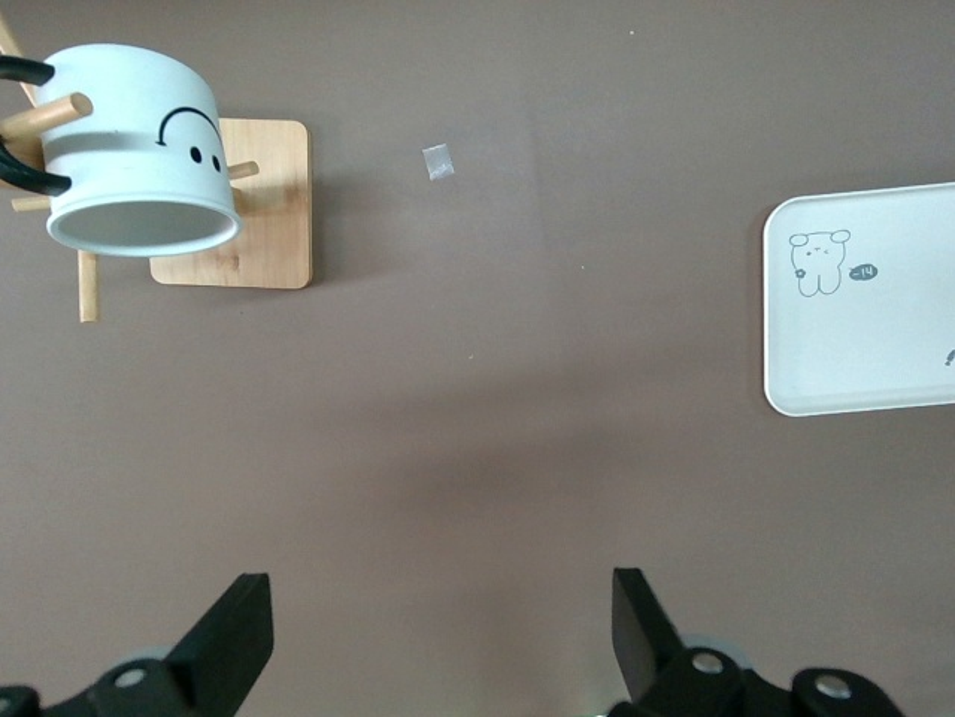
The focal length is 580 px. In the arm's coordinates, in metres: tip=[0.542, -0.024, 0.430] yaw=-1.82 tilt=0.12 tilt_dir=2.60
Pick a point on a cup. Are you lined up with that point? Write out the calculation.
Cup: pixel (136, 157)
Going straight down, the gripper lands at: (486, 340)
Error right in the image: about -0.166 m
Error up in the image: about 0.141 m
Image right, in the arm's axes = (cos(yaw), sin(yaw)) = (cos(-1.82), sin(-1.82)) = (-0.247, -0.969)
Image up, in the arm's axes = (-sin(yaw), cos(yaw)) = (0.969, -0.247)
Move = error right * image right + error up * image up = -0.166 * (-0.247, -0.969) + 0.141 * (0.969, -0.247) = (0.178, 0.126) m
New position = tip + move = (0.542, -0.024) + (0.178, 0.126) = (0.720, 0.102) m
Distance to move = sqrt(0.178^2 + 0.126^2) = 0.218 m
Lined up (within 0.02 m)? 0.218 >= 0.02, so no
